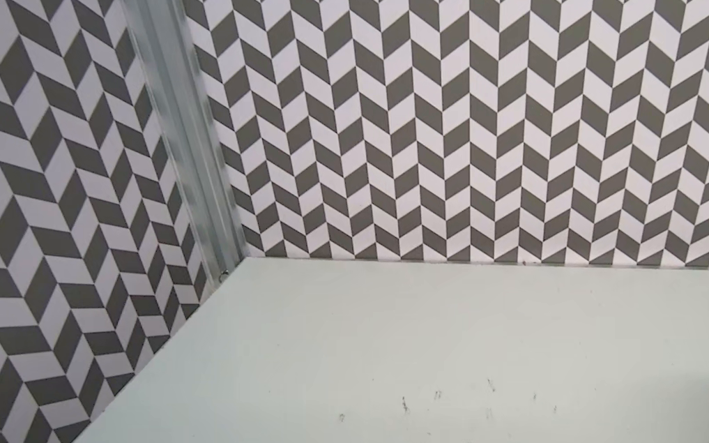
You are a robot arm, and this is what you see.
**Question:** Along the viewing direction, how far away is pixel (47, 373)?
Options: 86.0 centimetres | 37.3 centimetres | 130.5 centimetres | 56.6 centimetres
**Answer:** 37.3 centimetres

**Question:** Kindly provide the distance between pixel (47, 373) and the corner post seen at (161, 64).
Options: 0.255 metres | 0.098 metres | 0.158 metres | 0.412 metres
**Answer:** 0.255 metres

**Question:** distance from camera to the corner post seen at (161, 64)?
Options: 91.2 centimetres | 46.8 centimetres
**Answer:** 46.8 centimetres

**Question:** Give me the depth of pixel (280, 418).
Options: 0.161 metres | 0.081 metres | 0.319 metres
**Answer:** 0.319 metres

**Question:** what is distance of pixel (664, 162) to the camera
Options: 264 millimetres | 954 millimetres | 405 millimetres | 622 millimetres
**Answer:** 405 millimetres

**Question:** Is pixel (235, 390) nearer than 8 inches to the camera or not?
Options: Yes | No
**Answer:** No

